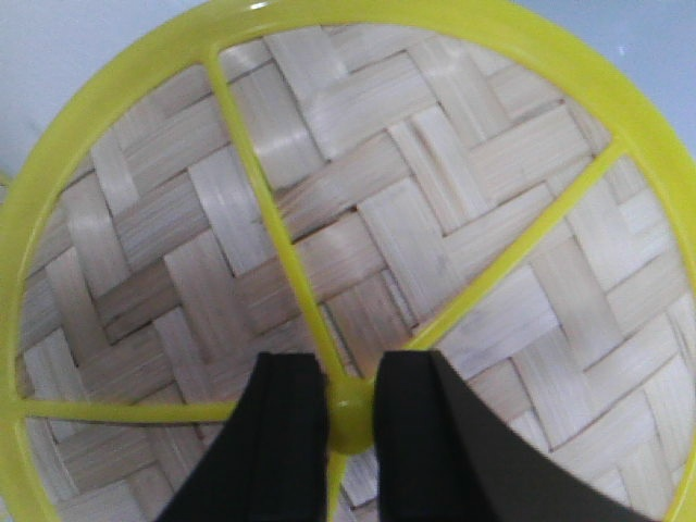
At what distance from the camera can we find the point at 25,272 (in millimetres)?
143

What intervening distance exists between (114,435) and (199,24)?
0.11 m

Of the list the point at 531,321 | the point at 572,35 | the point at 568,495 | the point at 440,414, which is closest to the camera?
the point at 568,495

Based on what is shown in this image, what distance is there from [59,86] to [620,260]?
289 millimetres

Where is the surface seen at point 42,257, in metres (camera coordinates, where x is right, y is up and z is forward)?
(-0.079, -0.002, 0.142)

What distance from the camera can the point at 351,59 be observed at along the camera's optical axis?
5.67 inches

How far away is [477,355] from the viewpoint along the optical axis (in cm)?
12.7

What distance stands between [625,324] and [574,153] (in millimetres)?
45

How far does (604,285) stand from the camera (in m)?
0.13

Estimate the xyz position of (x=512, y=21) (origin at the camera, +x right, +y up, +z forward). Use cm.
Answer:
(4.6, 6.2, 14.8)

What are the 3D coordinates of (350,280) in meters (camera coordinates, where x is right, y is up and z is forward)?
(0.001, -0.008, 0.129)

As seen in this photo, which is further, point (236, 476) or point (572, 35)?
point (572, 35)

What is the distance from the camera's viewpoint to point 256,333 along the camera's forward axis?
5.09 inches

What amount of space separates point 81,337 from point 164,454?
0.04 metres

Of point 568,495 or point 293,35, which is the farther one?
point 293,35

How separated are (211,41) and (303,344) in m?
0.08

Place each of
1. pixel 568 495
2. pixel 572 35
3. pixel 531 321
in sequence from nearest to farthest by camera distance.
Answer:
pixel 568 495, pixel 531 321, pixel 572 35

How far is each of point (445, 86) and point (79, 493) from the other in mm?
139

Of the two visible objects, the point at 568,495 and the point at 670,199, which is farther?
the point at 670,199

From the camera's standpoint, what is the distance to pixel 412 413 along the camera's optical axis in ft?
0.31

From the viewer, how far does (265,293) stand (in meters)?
0.13

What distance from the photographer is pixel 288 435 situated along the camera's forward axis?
86 mm

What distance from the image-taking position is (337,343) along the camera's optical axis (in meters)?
0.13
